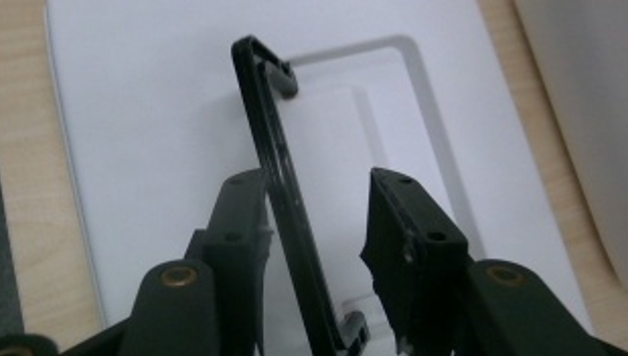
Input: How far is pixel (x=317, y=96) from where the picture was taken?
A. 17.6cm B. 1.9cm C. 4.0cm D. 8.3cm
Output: A
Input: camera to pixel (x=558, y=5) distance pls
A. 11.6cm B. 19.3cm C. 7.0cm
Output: B
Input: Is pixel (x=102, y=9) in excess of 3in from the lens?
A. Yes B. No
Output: A
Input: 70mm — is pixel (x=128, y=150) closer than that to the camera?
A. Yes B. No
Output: B
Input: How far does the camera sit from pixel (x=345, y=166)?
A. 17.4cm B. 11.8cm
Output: A
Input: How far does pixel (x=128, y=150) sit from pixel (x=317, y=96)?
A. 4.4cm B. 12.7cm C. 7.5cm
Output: C
